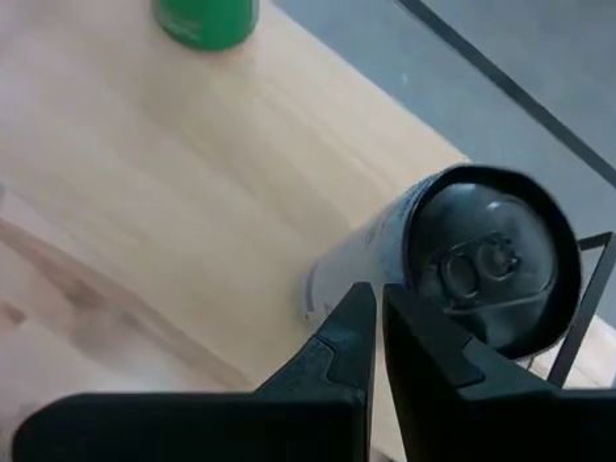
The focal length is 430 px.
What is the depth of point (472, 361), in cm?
6.6
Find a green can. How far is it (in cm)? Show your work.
Position in the image: (210, 25)
Endpoints: (160, 24), (255, 24)
Size in pixels = 255 - 160 = 95 px
Actual size ~ 5.6 cm
Depth = focal length * actual size / size in pixels = 430 * 5.6 / 95 = 25.3 cm
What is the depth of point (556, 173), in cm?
160.1
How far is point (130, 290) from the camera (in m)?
0.364
